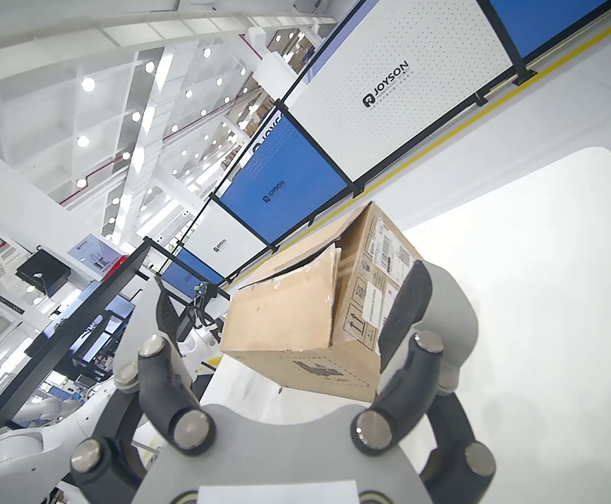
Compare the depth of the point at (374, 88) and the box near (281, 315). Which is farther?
point at (374, 88)
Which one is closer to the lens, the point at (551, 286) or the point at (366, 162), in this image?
point at (551, 286)
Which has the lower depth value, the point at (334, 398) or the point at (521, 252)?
point at (521, 252)
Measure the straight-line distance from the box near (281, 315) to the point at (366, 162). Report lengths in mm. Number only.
2372
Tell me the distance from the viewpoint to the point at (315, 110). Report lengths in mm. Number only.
2196
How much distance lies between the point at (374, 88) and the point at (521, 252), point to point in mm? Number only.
2159
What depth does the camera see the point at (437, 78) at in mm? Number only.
1852
